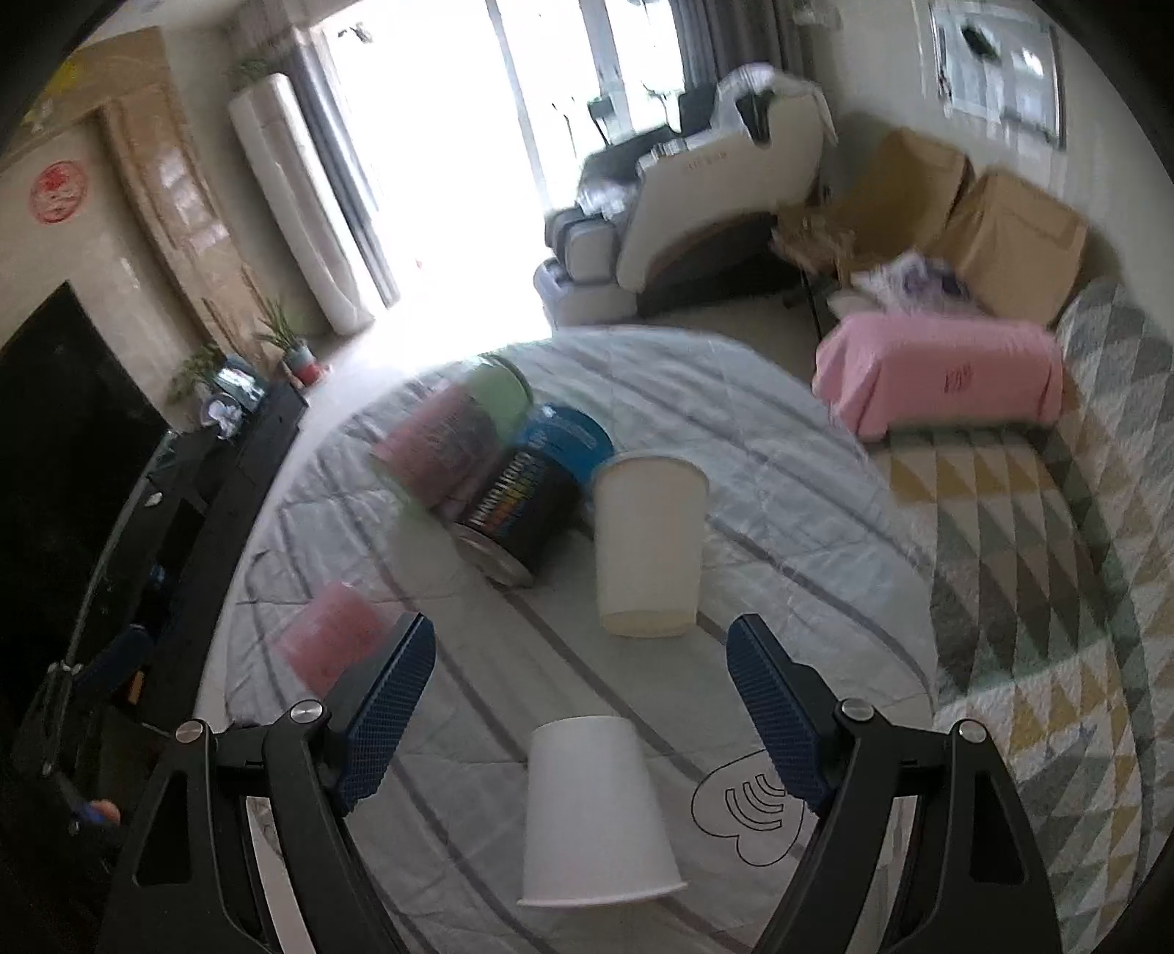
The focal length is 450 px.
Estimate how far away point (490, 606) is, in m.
0.281
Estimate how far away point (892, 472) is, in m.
0.646
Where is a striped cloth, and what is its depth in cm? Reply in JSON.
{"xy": [805, 544], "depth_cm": 26.2}
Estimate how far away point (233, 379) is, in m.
1.493
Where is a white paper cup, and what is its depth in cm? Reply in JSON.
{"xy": [650, 501], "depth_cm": 23.3}
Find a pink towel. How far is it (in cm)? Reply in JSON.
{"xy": [886, 372], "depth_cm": 59.9}
